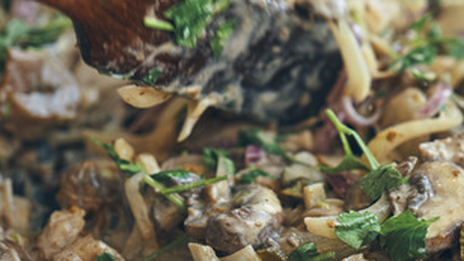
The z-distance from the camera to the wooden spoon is 52 centimeters.
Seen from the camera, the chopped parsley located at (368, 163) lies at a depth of 55 centimeters.
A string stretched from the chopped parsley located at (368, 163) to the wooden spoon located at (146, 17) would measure 9 centimeters.
